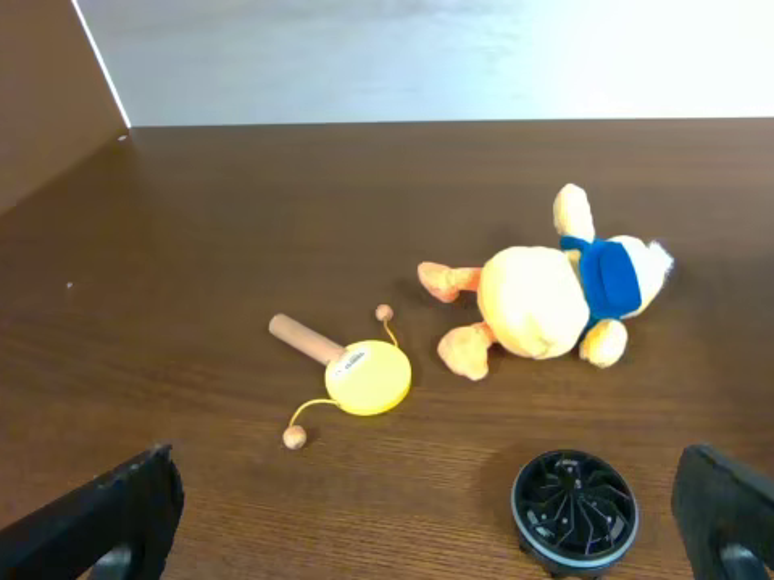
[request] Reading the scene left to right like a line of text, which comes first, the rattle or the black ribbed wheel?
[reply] the rattle
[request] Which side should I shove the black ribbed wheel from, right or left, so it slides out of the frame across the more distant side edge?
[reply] right
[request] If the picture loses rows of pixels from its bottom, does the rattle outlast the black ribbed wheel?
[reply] yes
